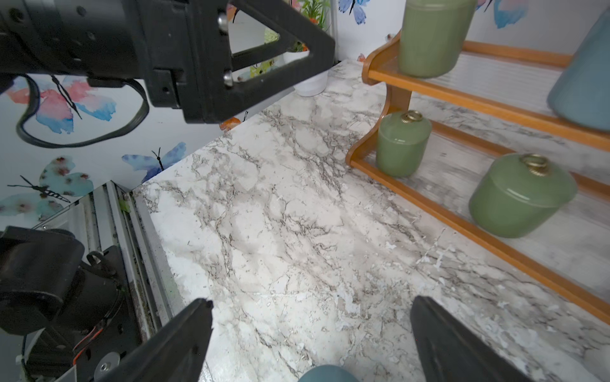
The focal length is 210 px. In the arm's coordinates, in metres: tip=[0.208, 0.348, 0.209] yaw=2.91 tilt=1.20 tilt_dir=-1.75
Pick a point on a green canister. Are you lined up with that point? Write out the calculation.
Green canister: pixel (524, 188)
Going straight down, the gripper lands at: (336, 363)
Error right in the image ≈ 0.216 m
Error up in the image ≈ 0.130 m
Image right, in the arm's axes = (cos(yaw), sin(yaw)) = (cos(2.91), sin(2.91)) = (-0.973, 0.230)
Image up, in the arm's axes = (-sin(yaw), cos(yaw)) = (-0.230, -0.973)
Move = error right × image right + error up × image up = 0.216 × (-0.973, 0.230) + 0.130 × (-0.230, -0.973) = (-0.240, -0.077) m
Goal = tip + move = (0.208, 0.348) + (-0.240, -0.077) = (-0.032, 0.271) m
Length of the move = √((-0.240)² + (-0.077)²) = 0.252 m
Lined up (within 0.02 m)? 0.252 ≥ 0.02, so no
